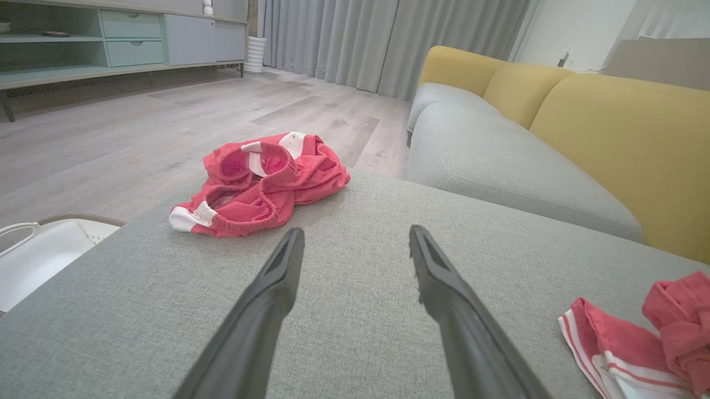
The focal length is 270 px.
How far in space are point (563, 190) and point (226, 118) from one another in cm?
169.5

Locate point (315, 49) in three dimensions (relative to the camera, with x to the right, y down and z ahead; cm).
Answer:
(-50.5, -211.4, 347.2)

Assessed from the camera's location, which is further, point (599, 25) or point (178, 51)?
point (178, 51)

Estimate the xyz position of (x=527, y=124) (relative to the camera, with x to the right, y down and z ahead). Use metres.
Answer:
(0.998, -0.508, 1.545)

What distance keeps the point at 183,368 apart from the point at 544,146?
1.24 m

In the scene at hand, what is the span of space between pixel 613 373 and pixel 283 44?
4222 millimetres

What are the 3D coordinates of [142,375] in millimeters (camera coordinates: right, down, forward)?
(-135, 104, 165)

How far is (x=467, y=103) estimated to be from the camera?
1.71 metres

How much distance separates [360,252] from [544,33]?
10.099 ft

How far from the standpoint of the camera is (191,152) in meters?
1.19

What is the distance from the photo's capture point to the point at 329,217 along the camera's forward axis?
32.8cm

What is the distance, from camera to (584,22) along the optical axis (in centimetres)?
174.2

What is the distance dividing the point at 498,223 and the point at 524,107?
5.120 ft

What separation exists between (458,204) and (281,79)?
3.15 meters

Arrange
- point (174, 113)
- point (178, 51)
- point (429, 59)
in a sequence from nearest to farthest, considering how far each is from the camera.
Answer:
point (174, 113), point (178, 51), point (429, 59)

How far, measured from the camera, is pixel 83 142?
108.4 cm

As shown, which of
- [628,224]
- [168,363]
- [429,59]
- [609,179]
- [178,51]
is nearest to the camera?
[168,363]

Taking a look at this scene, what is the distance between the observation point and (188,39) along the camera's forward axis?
1908mm

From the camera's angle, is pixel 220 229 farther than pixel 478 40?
No

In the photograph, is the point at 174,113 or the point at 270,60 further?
the point at 270,60

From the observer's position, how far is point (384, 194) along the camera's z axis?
0.41m

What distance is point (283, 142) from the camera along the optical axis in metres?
0.37

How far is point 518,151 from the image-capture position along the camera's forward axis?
837mm
